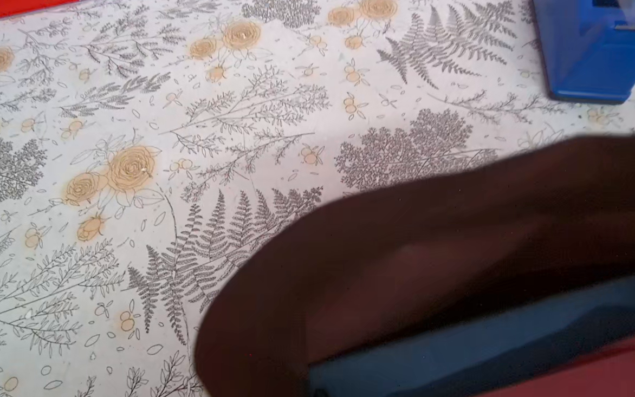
What's the length of the vector from point (7, 127) to the bright-blue tape dispenser at (595, 13)? In centimeters, please.
approx 51.9 centimetres
I'm wondering how far point (305, 104) is from point (431, 120). In centimeters, please.
They're about 11.3 centimetres apart.
What is the distance between the camera and the bright-blue tape dispenser at (595, 13)? In centimeters, please.
About 29.5 centimetres.
